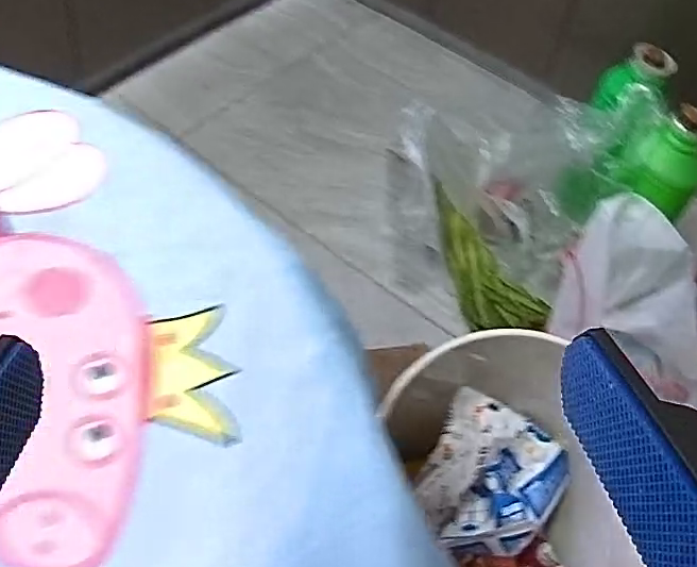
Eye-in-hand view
Does the surface at [81, 511] fall at a range of less than 20 inches from the camera?
yep

I'm checking: the surface at [99, 413] further than 20 inches from the camera?
nope

Is the surface at [412, 109] farther from the camera than the surface at [189, 117], or is it the other way around?
The farther one is the surface at [189, 117].

Camera distance of the surface at [344, 289]?
The depth is 39.1 inches.

The surface at [153, 433] is how far from the camera?
Roughly 9.6 inches from the viewpoint.

How far is the surface at [153, 433] located from the surface at [412, 109]?
I'd say 28.0 inches.

Report the depth value at the surface at [558, 265].
36.0 inches.

